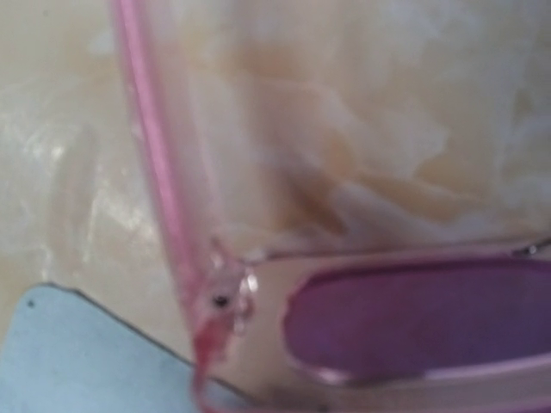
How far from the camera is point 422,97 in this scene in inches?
2.95

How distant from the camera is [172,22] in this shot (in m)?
0.077

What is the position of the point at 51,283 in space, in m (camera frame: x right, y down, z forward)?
(-0.050, 0.018, 0.093)

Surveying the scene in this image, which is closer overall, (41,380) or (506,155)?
(506,155)

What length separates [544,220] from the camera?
0.077 metres

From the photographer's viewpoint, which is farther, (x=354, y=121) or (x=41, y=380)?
(x=41, y=380)

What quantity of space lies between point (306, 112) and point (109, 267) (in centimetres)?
5.2

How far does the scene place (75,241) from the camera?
0.090 m

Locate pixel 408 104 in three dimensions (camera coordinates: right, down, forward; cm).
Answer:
(2.5, -1.8, 7.5)

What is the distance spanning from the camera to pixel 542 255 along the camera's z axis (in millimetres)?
76

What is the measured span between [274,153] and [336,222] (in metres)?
0.017

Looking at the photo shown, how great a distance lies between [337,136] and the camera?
7.8 centimetres

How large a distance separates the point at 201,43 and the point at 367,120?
0.110 ft

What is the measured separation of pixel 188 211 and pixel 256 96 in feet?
0.084

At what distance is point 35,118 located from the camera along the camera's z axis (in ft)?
0.278

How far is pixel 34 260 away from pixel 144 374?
36 mm

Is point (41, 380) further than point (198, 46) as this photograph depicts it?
Yes

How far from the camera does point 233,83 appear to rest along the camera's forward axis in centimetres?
7.8

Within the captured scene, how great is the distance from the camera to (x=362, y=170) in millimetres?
79

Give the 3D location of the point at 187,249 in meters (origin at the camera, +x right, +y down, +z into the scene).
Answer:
(-0.017, 0.009, 0.087)

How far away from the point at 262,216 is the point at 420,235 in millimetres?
30
